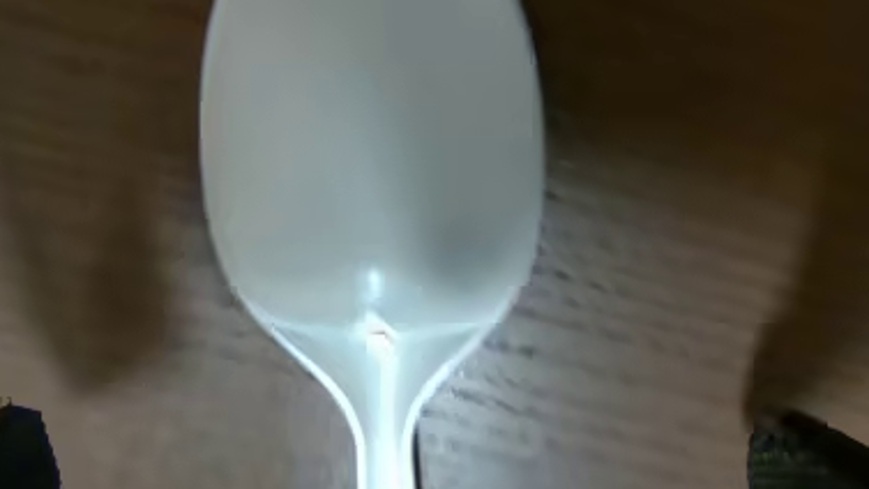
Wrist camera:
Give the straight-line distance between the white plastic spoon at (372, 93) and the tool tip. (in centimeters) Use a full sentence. The straight-line distance between the gripper tips and the white plastic spoon at (372, 93) is 4.7 cm.
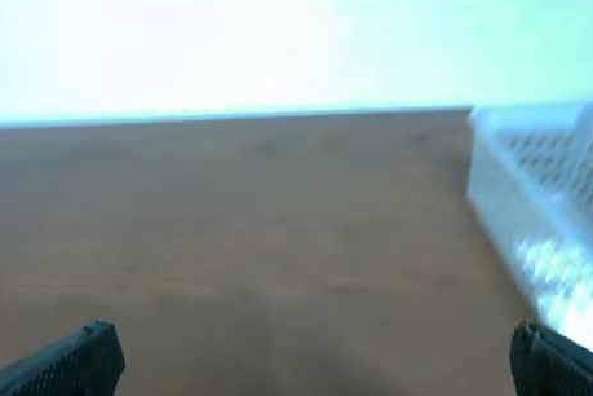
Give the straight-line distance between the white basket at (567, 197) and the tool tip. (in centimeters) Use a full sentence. The straight-line distance between the gripper tips and the white basket at (567, 197) is 41.9 cm.
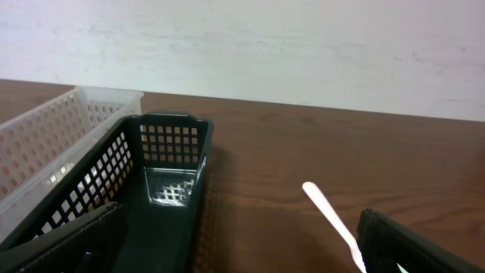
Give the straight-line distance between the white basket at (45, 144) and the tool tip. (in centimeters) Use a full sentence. The straight-line distance between the gripper tips and the white basket at (45, 144) is 37.0 cm.
